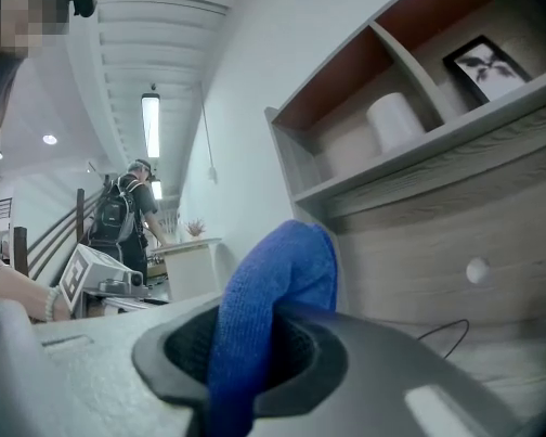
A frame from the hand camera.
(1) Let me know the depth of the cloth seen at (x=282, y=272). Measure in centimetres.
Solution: 8.5 cm.
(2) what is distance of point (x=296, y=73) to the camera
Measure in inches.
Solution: 19.3 in.
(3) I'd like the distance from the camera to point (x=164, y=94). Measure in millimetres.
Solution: 1453 mm.
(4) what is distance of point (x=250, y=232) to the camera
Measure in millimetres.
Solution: 930 mm.
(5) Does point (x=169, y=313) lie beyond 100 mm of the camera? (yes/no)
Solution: No.
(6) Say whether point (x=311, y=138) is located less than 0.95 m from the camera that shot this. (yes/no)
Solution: Yes.
